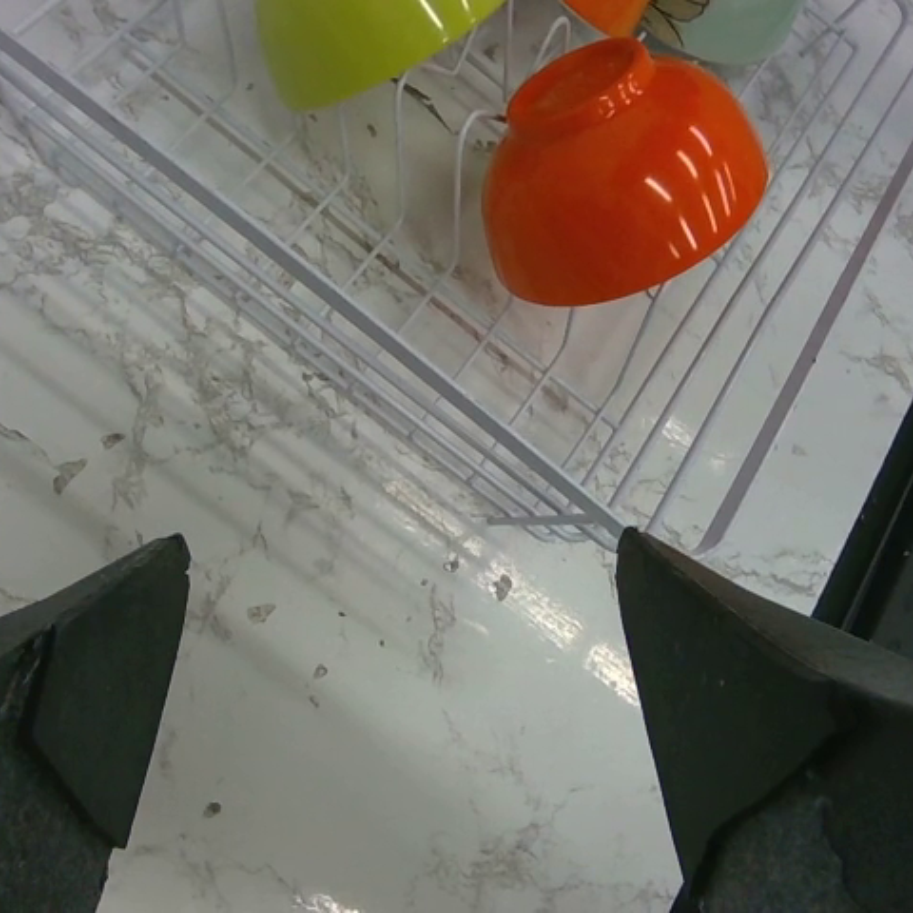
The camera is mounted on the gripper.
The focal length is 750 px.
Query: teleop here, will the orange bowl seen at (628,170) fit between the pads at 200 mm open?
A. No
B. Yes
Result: B.
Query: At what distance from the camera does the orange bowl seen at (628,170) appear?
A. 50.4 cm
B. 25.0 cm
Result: B.
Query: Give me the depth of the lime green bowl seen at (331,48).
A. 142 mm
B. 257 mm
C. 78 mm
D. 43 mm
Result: B.
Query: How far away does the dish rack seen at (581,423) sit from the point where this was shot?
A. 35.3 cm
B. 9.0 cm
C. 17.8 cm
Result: A.
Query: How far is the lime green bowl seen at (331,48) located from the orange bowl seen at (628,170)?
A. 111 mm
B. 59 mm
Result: A.
